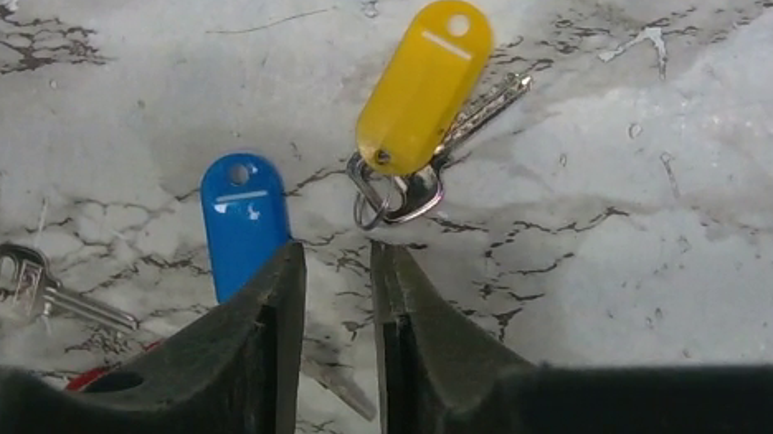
**Question:** Tap the yellow-tagged key located at (422, 91) on its side nearest the blue clip. Does it scoot left or right as the camera sees it?
**Answer:** right

**Question:** For a person facing the camera, which one is on their right, the blue clip or the yellow-tagged key located at (422, 91)?
**Answer:** the blue clip

